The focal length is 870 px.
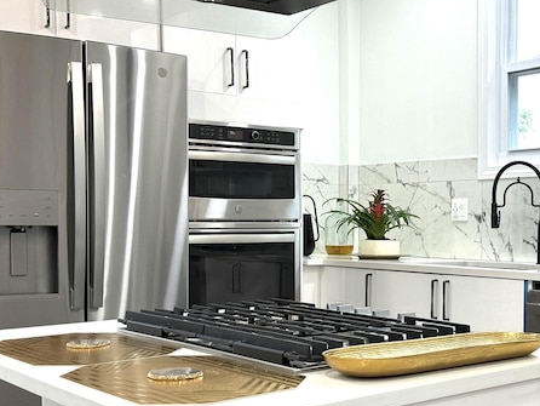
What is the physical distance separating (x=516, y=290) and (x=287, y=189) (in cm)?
142

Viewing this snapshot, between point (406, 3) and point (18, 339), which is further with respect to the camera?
point (406, 3)

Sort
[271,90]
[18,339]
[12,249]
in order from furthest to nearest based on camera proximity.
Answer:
[271,90]
[12,249]
[18,339]

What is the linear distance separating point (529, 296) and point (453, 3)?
195cm

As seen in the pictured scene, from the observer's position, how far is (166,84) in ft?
12.9

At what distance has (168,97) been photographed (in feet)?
12.9

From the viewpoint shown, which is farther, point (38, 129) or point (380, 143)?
point (380, 143)

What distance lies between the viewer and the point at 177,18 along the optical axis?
233 cm

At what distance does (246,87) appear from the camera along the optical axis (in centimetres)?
431

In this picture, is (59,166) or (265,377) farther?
(59,166)

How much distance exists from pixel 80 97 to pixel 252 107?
0.91 m

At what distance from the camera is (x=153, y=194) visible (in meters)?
3.86

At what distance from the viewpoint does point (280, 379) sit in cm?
143

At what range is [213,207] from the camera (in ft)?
13.5

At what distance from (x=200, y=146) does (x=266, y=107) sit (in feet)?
1.48

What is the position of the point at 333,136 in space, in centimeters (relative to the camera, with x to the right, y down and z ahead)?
(39, -40, 528)

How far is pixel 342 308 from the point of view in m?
2.19

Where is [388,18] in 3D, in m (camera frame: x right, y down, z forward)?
(0.69, -1.06, 5.04)

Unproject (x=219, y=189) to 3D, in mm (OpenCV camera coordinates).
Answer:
(-226, -58, 4144)

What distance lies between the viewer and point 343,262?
431 centimetres

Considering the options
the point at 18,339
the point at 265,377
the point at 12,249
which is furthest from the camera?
the point at 12,249

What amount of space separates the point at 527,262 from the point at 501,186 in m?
0.43

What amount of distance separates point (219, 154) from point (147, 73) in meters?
0.51
